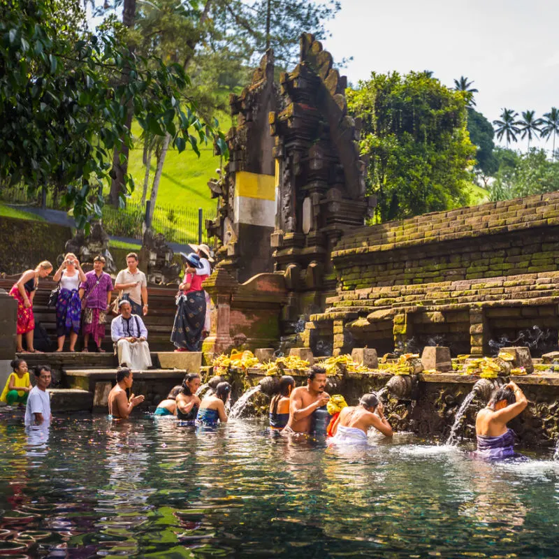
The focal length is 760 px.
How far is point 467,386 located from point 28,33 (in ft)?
23.4

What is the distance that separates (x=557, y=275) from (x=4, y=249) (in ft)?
76.2

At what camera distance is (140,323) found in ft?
47.4

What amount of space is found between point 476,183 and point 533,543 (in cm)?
6660

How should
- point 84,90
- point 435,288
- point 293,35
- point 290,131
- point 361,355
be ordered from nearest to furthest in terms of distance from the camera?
point 84,90
point 361,355
point 435,288
point 290,131
point 293,35

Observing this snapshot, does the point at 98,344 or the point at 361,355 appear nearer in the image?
the point at 361,355

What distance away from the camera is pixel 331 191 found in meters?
18.7

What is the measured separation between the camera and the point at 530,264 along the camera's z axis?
1368 cm

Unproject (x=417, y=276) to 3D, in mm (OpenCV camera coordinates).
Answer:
(2819, -64, 15562)

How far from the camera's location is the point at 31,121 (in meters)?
5.94

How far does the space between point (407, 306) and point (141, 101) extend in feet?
32.0

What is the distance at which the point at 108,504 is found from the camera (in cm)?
574

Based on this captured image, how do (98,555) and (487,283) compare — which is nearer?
(98,555)

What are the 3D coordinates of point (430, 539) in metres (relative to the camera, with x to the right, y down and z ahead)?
(0.96, 1.65, 4.84)

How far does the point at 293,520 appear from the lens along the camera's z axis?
529 centimetres

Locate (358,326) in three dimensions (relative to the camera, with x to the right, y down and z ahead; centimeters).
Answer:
(158, 95, 1527)

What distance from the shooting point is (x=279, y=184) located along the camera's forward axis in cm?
1997

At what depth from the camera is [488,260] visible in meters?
14.3

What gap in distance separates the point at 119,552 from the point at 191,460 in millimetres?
3811

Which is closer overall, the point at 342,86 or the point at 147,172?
the point at 342,86

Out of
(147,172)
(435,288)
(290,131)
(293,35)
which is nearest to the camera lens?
(435,288)

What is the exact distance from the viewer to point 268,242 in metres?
21.9

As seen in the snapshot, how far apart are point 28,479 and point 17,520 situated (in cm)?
171
